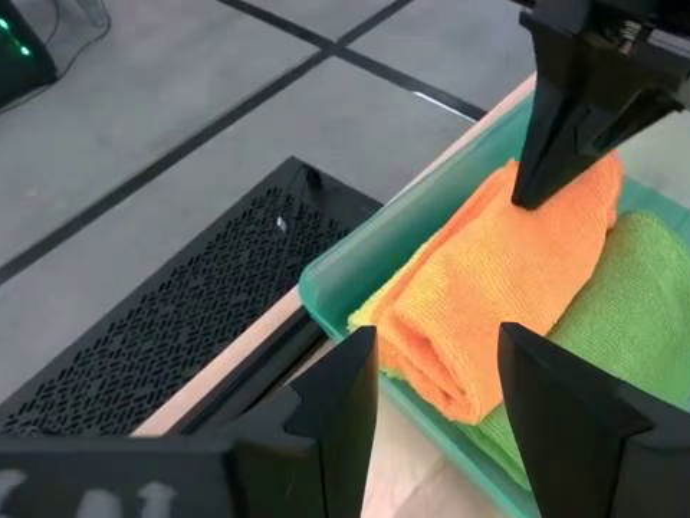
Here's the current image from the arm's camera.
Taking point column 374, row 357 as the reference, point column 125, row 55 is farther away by 223 centimetres.
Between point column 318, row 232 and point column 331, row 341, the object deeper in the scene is point column 318, row 232.
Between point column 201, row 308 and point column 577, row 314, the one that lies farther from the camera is point column 201, row 308.
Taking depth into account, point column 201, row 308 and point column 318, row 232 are 19 centimetres apart.
